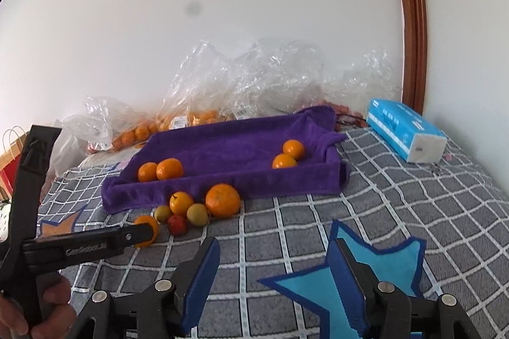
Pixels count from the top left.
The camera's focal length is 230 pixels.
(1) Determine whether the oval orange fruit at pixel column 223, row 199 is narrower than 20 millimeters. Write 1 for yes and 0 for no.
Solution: 0
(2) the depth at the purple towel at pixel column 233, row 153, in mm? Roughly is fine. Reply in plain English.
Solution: From the lens, the purple towel at pixel column 233, row 153 is about 393 millimeters away.
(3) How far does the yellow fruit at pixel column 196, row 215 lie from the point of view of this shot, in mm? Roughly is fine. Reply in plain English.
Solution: The yellow fruit at pixel column 196, row 215 is at a depth of 248 millimeters.
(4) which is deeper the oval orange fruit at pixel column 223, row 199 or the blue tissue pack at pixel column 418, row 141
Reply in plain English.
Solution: In this photo, of the oval orange fruit at pixel column 223, row 199 and the blue tissue pack at pixel column 418, row 141, the more distant one is the blue tissue pack.
